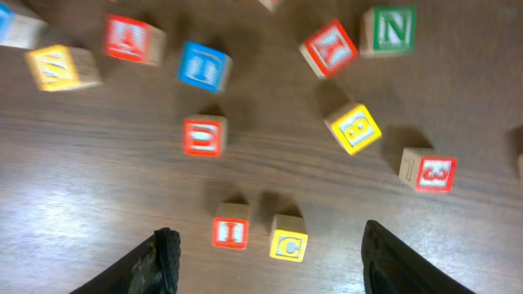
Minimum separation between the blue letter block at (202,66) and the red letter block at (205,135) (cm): 2.0
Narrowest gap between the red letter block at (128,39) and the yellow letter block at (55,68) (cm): 2.9
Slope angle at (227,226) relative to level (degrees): 1
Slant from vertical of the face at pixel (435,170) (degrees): 89
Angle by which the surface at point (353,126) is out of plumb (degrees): 90
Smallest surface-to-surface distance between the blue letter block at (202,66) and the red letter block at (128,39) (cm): 2.6
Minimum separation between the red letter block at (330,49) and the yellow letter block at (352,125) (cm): 2.9
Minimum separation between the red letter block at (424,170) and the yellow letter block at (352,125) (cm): 3.8
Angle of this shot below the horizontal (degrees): 76
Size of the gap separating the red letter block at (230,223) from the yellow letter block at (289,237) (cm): 2.1
